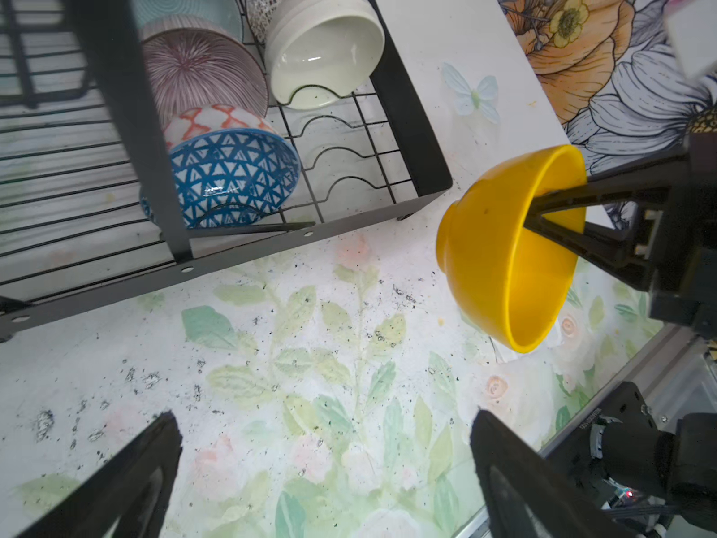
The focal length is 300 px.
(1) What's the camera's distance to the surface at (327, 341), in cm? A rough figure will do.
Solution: 30
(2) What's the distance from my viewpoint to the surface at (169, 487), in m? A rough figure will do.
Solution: 0.08
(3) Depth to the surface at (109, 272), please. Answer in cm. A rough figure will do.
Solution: 23
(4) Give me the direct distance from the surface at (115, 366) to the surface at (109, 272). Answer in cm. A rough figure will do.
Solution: 7
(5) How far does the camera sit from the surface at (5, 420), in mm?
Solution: 188
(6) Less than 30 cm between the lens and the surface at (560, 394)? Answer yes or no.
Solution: No
